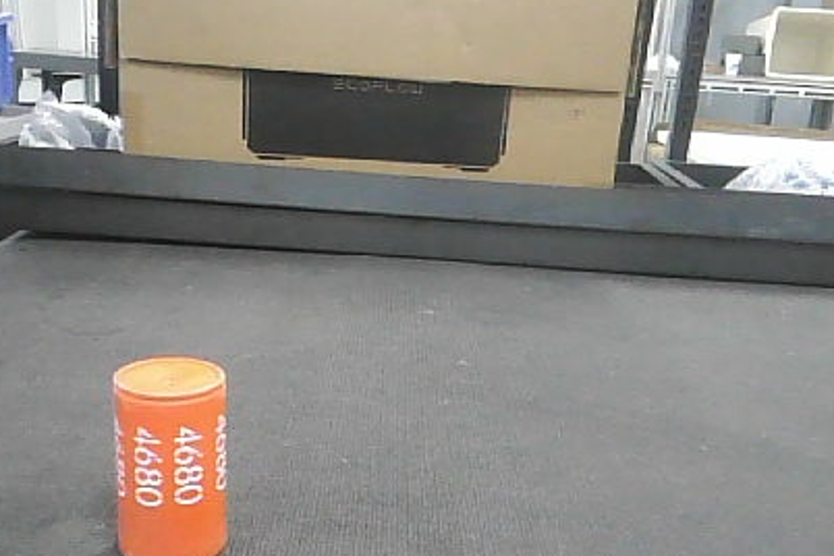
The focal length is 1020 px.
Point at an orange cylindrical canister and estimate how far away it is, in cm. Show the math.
Pixel: (169, 395)
Edges: (117, 464), (225, 462)
Size in pixels = √((225 - 117)² + (464 - 462)²) = 108 px
Actual size ≈ 4.2 cm
Depth = focal length · actual size / size in pixels = 1020 · 4.2 / 108 = 39.7 cm
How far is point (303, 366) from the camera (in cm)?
65.9
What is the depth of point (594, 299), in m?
0.844
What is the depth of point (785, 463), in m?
0.565
